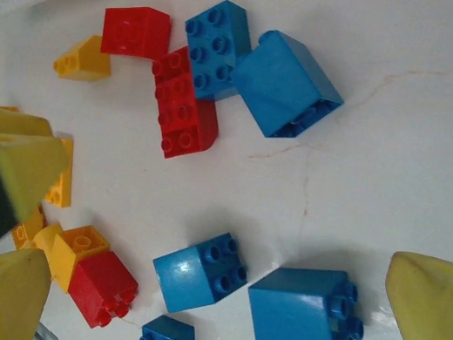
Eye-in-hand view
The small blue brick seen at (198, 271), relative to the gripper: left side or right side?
left
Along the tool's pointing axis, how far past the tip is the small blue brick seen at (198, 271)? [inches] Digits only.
2.5
